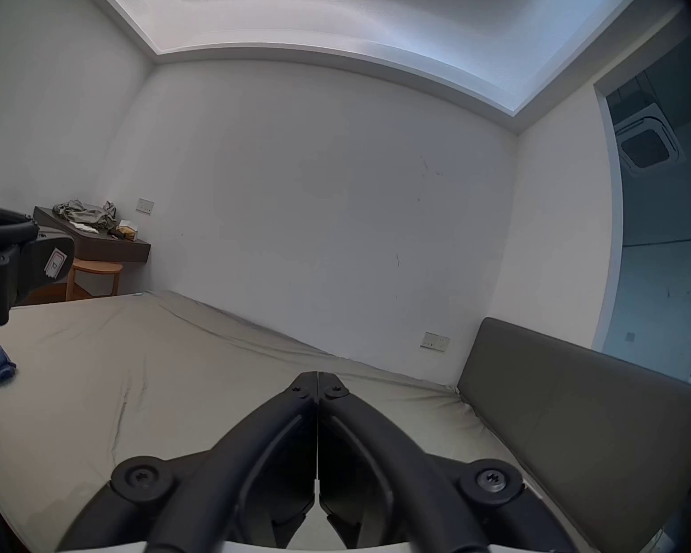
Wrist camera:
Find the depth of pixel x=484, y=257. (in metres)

1.470 m

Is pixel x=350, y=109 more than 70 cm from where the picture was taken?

yes

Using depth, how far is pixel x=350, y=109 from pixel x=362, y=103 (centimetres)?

9.4 cm

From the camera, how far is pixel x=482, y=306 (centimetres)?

147.7 cm

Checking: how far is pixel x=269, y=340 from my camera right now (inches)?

51.2 in

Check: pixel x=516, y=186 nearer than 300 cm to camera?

yes

